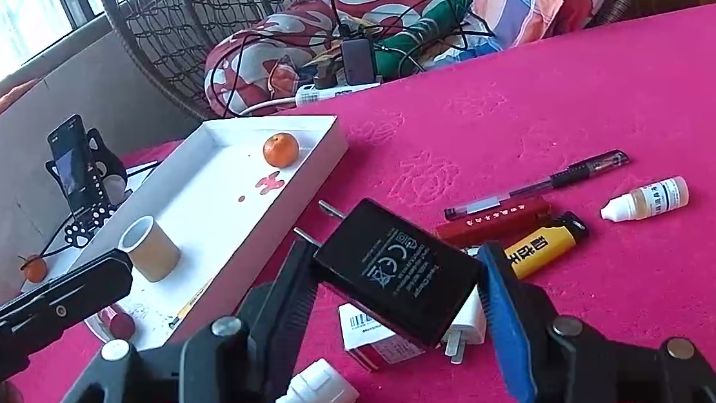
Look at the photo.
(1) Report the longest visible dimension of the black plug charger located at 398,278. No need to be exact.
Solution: close to 4 cm
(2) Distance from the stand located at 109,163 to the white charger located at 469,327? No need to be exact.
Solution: ~55 cm
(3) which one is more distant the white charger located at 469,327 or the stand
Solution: That would be the stand.
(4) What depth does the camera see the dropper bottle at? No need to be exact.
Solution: Its depth is about 21 cm.
